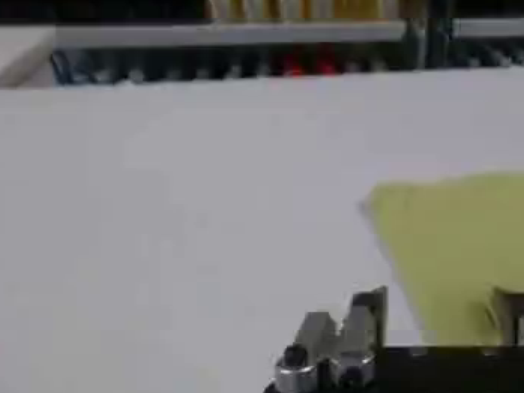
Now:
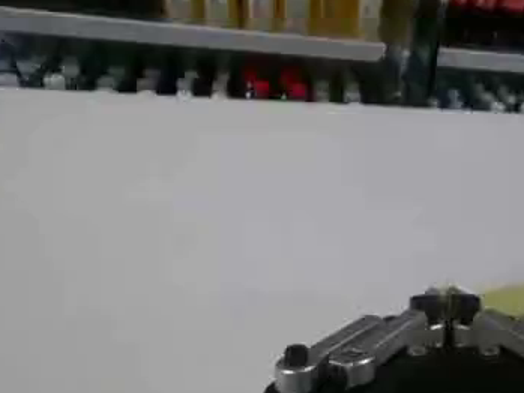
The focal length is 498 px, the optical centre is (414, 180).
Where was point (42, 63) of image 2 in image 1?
[113, 72]
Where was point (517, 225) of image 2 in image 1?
[509, 151]
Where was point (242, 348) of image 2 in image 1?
[303, 236]
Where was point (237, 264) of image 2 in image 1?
[295, 188]
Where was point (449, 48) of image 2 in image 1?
[464, 20]
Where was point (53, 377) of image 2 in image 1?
[186, 254]
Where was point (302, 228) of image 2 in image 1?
[339, 163]
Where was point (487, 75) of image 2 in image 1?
[504, 42]
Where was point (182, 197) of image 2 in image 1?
[249, 149]
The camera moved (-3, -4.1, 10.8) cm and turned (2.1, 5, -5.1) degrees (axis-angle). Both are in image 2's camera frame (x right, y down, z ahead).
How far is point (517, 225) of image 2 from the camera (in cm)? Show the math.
In image 1: (509, 151)
Lens distortion: small
Corrected for the turn = (509, 151) rotated by (-2.1, -5, 5.1) degrees = (466, 176)
Parallax in x = 466 - 517 = -51 px
Pixels from centre = 466 - 414 = 52 px
Depth = (focal length * move right - pixels from centre * move ahead) / parallax = (498 * (-3) - 52 * 10.8) / (-51) = (-1494 - 561.6) / (-51) = -2055.6 / (-51) = 40.3 cm
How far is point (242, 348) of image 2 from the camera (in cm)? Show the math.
In image 1: (303, 236)
Lens distortion: small
Corrected for the turn = (303, 236) rotated by (-2.1, -5, 5.1) degrees = (250, 244)
Parallax in y = 244 - 348 = -104 px
Pixels from centre = 244 - 180 = 64 px
Depth = (focal length * move down - pixels from centre * move ahead) / parallax = (498 * (-4.1) - 64 * 10.8) / (-104) = (-2041.8 - 691.2) / (-104) = -2733 / (-104) = 26.3 cm
